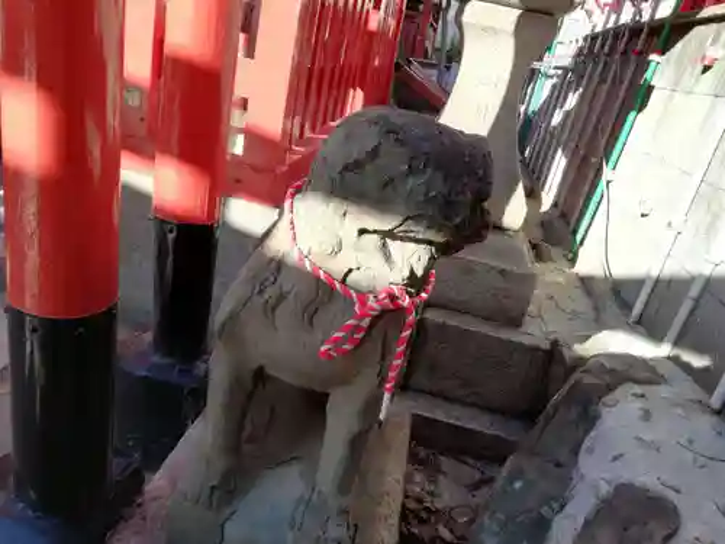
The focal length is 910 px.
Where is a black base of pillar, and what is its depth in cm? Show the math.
Pixel: (174, 345)
Edges: (145, 467), (195, 227)
Size in pixels = sqrt((195 - 145)**2 + (467 - 227)**2) = 245 px
Actual size ~ 50.8 cm
Depth = focal length * actual size / size in pixels = 910 * 50.8 / 245 = 188.7 cm
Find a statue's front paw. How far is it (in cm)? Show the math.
Pixel: (210, 485)
Edges: (179, 496), (238, 475)
Size in pixels = sqrt((238 - 179)**2 + (496 - 475)**2) = 63 px
Actual size ~ 9.2 cm
Depth = focal length * actual size / size in pixels = 910 * 9.2 / 63 = 132.9 cm
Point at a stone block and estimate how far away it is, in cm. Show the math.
Pixel: (479, 363)
Edges: (413, 344), (545, 383)
Size in pixels = sqrt((545 - 413)**2 + (383 - 344)**2) = 138 px
Actual size ~ 30.8 cm
Depth = focal length * actual size / size in pixels = 910 * 30.8 / 138 = 203.1 cm
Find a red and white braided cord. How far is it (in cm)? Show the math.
Pixel: (363, 308)
Edges: (287, 192), (400, 369)
Size in pixels = sqrt((400 - 287)**2 + (369 - 192)**2) = 210 px
Actual size ~ 27.6 cm
Depth = focal length * actual size / size in pixels = 910 * 27.6 / 210 = 119.6 cm
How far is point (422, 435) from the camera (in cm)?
203.9
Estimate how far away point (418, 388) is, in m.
2.08
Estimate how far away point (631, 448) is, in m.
1.57
